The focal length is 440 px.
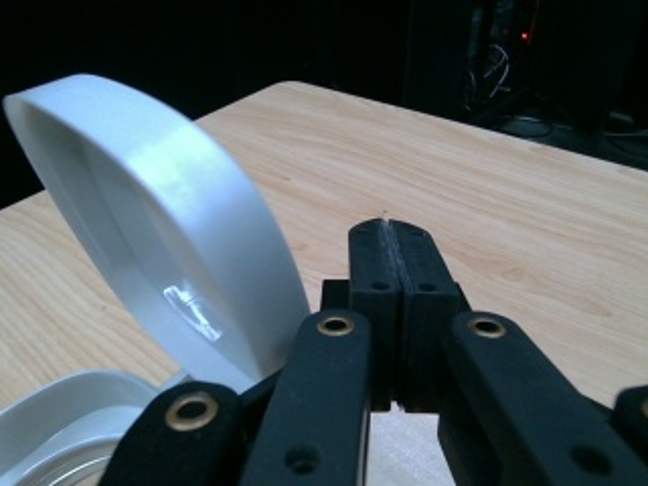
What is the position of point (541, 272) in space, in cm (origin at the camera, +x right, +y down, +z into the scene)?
(14.0, 1.9, 27.4)

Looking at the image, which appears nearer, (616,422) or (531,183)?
(616,422)

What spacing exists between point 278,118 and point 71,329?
0.965ft

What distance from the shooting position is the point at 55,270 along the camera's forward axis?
32.5 cm

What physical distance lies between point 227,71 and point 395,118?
33.74 inches

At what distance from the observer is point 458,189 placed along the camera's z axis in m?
0.352

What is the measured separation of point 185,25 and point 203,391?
115.4cm

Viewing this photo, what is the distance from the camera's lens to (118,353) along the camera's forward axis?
26.2 centimetres

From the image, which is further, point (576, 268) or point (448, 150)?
point (448, 150)

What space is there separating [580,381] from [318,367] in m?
0.209

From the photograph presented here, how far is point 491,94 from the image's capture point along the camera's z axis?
1574mm

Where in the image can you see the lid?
(152, 225)

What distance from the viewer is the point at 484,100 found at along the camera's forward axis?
158.0 cm

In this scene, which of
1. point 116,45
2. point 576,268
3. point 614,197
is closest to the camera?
point 576,268

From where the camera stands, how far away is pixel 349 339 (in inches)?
2.74

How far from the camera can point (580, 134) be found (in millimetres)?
1412

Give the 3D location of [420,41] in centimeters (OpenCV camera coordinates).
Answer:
(27.9, -58.2, 125.3)

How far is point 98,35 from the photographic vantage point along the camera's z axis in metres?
0.901
